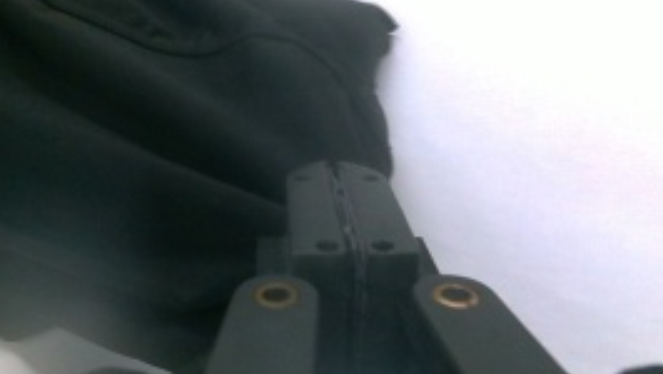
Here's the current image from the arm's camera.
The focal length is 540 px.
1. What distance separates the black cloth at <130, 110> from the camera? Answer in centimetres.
From where the picture was taken, the black cloth at <130, 110> is about 17.8 centimetres away.
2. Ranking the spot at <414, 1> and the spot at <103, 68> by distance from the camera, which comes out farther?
As for the spot at <414, 1> and the spot at <103, 68>, the farther away is the spot at <414, 1>.
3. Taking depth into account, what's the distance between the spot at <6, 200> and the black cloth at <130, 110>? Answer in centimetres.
In the real scene, the spot at <6, 200> and the black cloth at <130, 110> are separated by 4.9 centimetres, point to point.
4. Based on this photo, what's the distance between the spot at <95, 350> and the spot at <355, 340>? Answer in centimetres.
Measured point to point, the spot at <95, 350> and the spot at <355, 340> are 10.1 centimetres apart.
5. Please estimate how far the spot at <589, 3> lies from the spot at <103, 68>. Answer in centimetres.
The actual distance between the spot at <589, 3> and the spot at <103, 68> is close to 24.2 centimetres.
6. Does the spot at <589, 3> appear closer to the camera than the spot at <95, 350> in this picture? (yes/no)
no
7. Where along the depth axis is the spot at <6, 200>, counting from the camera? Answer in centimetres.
The spot at <6, 200> is at a depth of 16.6 centimetres.
